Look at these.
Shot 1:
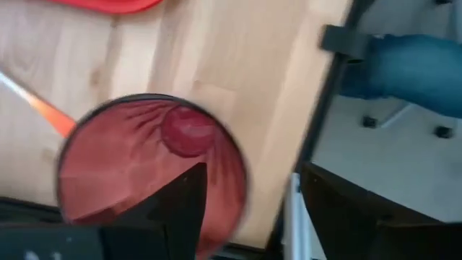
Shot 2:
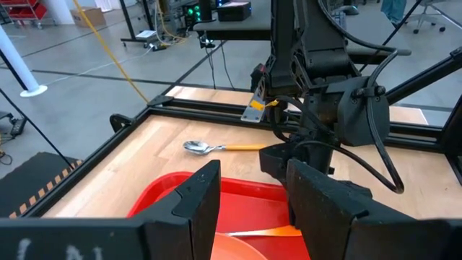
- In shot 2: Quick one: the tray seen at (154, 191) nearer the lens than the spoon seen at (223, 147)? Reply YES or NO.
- YES
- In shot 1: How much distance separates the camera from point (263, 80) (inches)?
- The depth is 10.5 in.
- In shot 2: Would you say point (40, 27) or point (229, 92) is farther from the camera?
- The farther one is point (40, 27).
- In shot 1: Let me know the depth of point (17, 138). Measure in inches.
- Approximately 10.2 in.
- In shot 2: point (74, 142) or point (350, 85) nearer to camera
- Going with point (350, 85).
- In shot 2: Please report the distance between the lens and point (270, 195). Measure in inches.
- It's 16.6 in away.
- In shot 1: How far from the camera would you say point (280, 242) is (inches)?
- That's 12.6 in.
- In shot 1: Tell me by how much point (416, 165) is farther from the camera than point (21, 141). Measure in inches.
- My estimate is 35.3 in.
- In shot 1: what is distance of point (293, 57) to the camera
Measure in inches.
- Roughly 10.3 in.
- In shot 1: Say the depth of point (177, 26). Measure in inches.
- Approximately 9.7 in.
